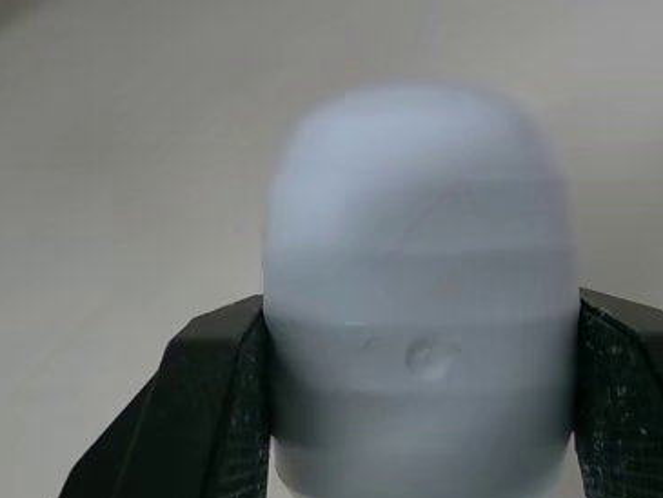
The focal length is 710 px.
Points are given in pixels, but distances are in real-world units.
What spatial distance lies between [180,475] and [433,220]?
0.040m

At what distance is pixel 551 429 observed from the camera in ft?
0.283

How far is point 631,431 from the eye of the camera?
0.237ft

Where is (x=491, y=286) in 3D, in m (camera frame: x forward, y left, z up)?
(0.082, -0.019, -0.004)

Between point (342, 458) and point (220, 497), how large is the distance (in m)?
0.025

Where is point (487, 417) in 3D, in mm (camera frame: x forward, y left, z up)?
(83, -19, -20)

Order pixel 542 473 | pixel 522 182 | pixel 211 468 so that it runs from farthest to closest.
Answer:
pixel 522 182 > pixel 542 473 > pixel 211 468

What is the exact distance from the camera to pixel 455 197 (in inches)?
3.26

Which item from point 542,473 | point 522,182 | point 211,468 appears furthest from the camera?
point 522,182

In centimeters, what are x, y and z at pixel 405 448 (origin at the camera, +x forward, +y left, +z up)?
(8.4, -0.9, -2.4)

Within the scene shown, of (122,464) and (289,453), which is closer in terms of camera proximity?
(122,464)

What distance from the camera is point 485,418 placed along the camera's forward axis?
0.083 m

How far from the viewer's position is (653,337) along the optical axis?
72 mm

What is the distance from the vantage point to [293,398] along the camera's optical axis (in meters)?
0.086

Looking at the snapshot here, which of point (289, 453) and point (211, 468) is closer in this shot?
point (211, 468)

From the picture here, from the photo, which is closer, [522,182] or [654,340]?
[654,340]

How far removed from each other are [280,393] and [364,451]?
0.012 meters

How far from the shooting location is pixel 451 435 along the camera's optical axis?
83mm

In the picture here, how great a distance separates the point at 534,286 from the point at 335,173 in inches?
1.08

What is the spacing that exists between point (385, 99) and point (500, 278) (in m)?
0.028

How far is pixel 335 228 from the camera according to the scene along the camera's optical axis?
84 millimetres

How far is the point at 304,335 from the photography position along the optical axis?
0.277 ft
